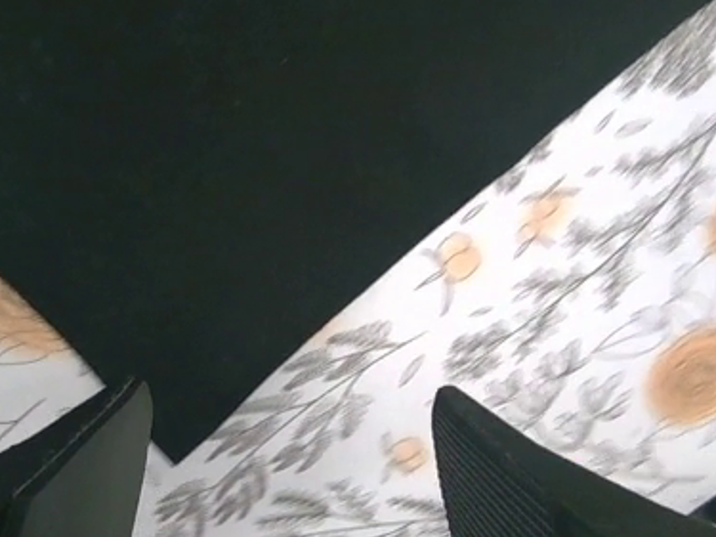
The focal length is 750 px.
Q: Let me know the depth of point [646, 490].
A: 28.2 cm.
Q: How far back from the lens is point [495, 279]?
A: 23.3 cm.
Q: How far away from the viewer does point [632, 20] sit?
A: 21.5 cm.
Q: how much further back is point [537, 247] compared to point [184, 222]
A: 3.2 cm.
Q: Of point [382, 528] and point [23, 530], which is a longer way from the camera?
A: Point [382, 528].
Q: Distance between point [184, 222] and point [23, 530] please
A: 13.1 cm.
